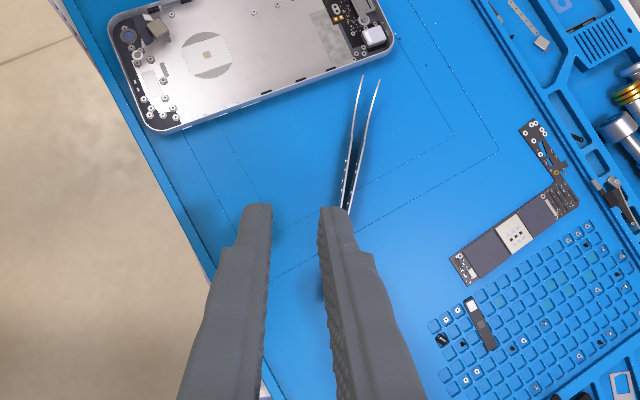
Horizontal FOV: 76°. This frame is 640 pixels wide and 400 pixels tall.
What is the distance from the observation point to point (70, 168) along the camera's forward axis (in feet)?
2.08

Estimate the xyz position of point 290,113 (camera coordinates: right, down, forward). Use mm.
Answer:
(-16, -47, 224)

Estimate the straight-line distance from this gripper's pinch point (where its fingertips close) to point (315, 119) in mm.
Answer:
79

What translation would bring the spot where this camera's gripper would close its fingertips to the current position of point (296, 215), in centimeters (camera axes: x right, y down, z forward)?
(-0.2, -0.1, 4.8)

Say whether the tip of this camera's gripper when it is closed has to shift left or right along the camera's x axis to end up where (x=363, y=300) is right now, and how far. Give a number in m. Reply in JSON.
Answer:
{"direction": "right", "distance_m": 0.021}

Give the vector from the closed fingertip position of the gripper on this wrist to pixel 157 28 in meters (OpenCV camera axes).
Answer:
(-0.075, -0.099, 0.047)

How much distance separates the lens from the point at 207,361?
8.3 centimetres

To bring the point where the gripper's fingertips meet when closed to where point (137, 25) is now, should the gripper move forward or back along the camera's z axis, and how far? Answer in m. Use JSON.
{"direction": "forward", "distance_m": 0.049}

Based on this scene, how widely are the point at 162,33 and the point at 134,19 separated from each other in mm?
17

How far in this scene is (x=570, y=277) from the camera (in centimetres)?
22.9

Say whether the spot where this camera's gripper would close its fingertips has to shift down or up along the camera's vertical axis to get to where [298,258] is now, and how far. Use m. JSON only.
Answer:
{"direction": "down", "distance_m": 0.021}

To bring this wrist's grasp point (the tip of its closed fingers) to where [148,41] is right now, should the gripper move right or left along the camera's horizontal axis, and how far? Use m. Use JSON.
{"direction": "left", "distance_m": 0.081}

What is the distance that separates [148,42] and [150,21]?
1.2 centimetres

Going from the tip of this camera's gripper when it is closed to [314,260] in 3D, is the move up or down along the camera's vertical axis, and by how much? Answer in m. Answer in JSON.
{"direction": "down", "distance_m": 0.022}

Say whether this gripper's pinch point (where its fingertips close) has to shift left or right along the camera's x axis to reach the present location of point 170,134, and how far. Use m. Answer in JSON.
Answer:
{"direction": "left", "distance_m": 0.067}

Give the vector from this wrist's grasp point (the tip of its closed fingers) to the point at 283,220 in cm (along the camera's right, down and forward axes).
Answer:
(-0.9, 0.1, 4.6)

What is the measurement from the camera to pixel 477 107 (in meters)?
0.24

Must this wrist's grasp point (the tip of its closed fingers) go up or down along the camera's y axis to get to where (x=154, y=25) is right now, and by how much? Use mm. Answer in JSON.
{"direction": "up", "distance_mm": 101}

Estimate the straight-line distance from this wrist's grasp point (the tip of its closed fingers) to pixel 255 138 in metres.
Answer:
0.07

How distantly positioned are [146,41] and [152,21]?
0.01m
